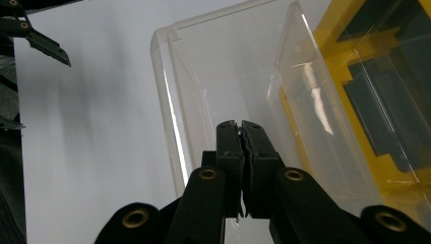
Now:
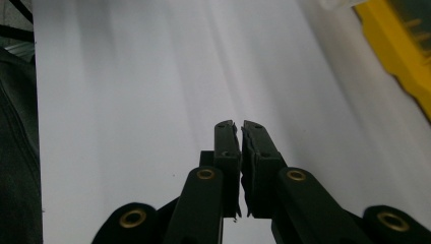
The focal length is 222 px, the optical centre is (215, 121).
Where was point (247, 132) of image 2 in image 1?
on the gripper
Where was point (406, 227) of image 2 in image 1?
on the gripper
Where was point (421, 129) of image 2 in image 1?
hidden
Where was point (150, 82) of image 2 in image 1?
[123, 179]
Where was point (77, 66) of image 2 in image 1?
[59, 158]
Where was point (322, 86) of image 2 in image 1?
hidden
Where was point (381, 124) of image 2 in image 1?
hidden
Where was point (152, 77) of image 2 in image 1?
[125, 174]
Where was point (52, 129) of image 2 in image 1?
[38, 219]
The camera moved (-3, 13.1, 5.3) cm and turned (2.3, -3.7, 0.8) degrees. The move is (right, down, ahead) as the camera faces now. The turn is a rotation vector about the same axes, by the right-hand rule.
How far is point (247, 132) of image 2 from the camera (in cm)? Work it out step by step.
Match in image 1: it moves with the camera, so can't triangulate
Estimated depth: about 9.7 cm
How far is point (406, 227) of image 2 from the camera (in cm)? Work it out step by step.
Match in image 1: it moves with the camera, so can't triangulate
Estimated depth: about 5.1 cm
